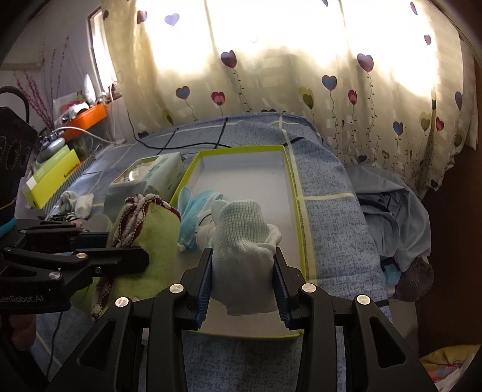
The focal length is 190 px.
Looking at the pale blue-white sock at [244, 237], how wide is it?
roughly 3.5 centimeters

